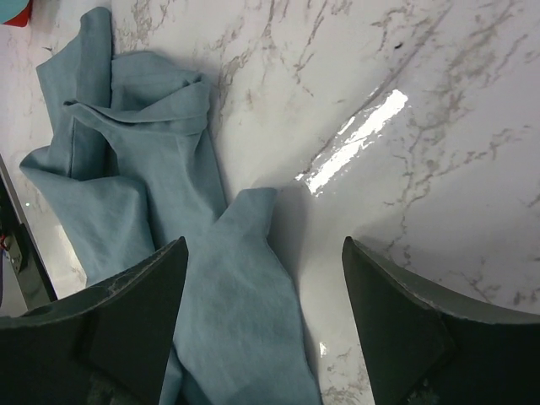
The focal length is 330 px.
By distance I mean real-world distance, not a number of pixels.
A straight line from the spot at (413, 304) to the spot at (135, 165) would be 22.7 centimetres long.
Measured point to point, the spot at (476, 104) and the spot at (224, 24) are 13.4 centimetres apart.
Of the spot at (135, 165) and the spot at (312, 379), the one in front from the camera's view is the spot at (312, 379).
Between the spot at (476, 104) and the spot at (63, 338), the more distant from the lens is the spot at (476, 104).
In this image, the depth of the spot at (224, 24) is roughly 18.1 centimetres.
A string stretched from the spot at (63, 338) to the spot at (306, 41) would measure 14.5 centimetres.
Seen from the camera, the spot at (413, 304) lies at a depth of 8.0 centimetres.
